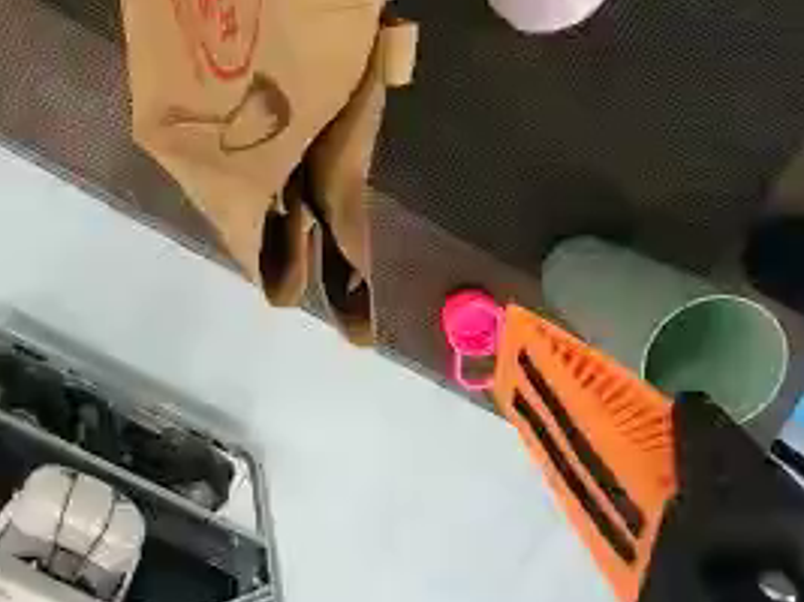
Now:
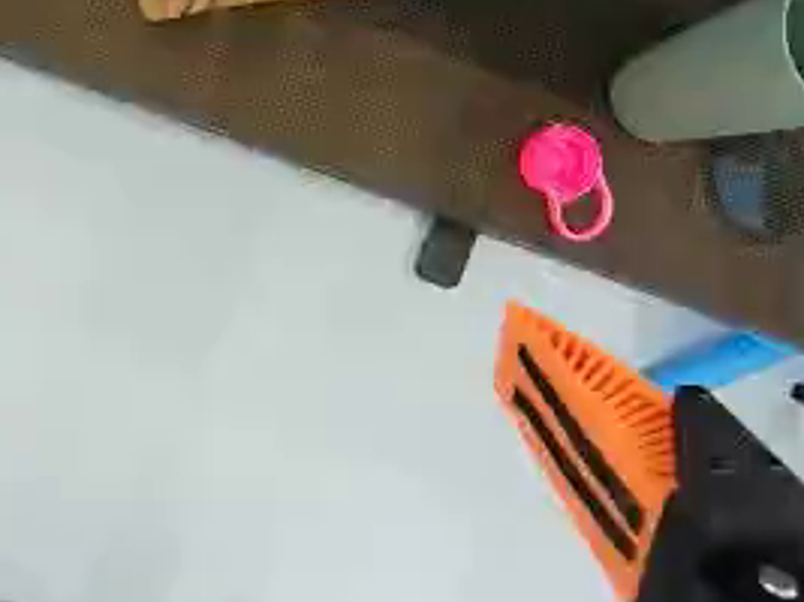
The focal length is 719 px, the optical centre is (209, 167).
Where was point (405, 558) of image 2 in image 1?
[331, 471]
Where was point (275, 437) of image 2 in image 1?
[242, 361]
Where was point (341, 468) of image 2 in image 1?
[294, 394]
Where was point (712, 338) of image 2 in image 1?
hidden
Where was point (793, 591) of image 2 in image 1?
on the gripper
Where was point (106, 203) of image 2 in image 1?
hidden
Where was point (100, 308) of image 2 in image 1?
[108, 228]
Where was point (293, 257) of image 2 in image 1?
hidden
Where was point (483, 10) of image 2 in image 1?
[447, 173]
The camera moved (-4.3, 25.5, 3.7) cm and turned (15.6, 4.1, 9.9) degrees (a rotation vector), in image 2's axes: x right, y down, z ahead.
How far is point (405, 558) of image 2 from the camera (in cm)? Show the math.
In image 1: (331, 471)
Lens distortion: small
Corrected for the turn = (331, 471) rotated by (-15.6, -4.1, -9.9) degrees = (371, 704)
Parallax in y = 704 − 558 = 146 px
Pixels from centre = 704 − 167 = 537 px
Depth = (focal length × move down − pixels from centre × move ahead) / parallax = (719 × 25.5 − 537 × 3.7) / 146 = (18334.5 − 1986.9) / 146 = 16347.6 / 146 = 112.0 cm
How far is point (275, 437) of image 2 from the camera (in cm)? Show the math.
In image 1: (242, 361)
Lens distortion: small
Corrected for the turn = (242, 361) rotated by (-15.6, -4.1, -9.9) degrees = (246, 587)
Parallax in y = 587 − 437 = 150 px
Pixels from centre = 587 − 167 = 420 px
Depth = (focal length × move down − pixels from centre × move ahead) / parallax = (719 × 25.5 − 420 × 3.7) / 150 = (18334.5 − 1554) / 150 = 16780.5 / 150 = 111.9 cm
